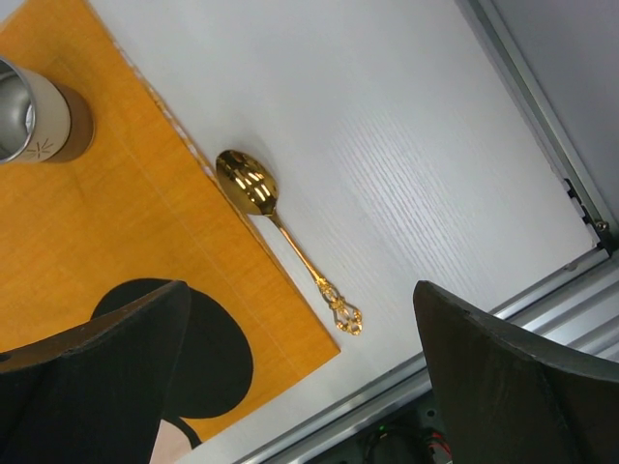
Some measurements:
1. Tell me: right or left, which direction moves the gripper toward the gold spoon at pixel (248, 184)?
left
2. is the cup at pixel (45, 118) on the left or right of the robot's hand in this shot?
left
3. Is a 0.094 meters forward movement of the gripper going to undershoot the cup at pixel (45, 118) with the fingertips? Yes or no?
Yes
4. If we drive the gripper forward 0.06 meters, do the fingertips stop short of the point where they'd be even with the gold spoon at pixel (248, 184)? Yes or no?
Yes
